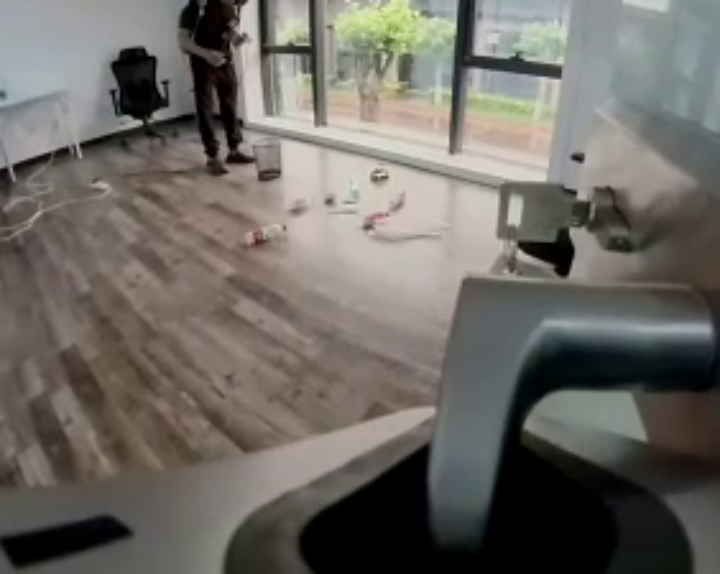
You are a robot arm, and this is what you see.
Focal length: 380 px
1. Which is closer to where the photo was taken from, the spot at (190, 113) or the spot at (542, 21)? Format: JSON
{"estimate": "spot at (542, 21)"}
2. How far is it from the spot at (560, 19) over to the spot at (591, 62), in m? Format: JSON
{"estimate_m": 0.49}
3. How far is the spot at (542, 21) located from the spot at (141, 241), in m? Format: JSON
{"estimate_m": 3.12}
